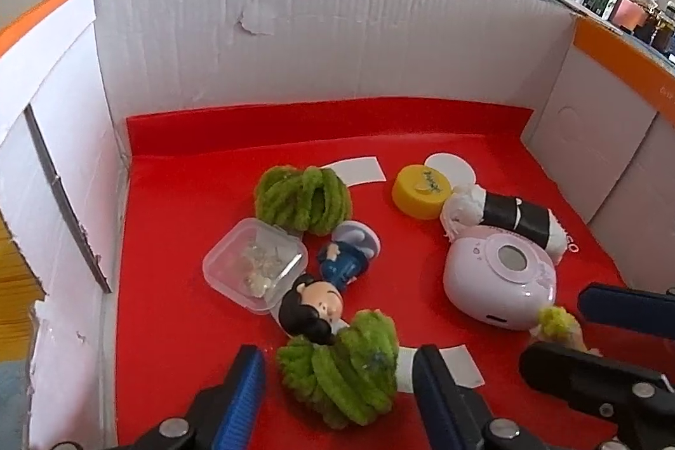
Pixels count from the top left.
Does the green fuzzy ball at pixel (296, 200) measure more than 48 mm in width? -> No
As the camera sees it, how much left or right, up or down, and forward or back does the yellow cap at pixel (420, 189) need to travel to get to the green fuzzy ball at pixel (296, 200)? -> 56 mm to the left, 11 mm down and 37 mm back
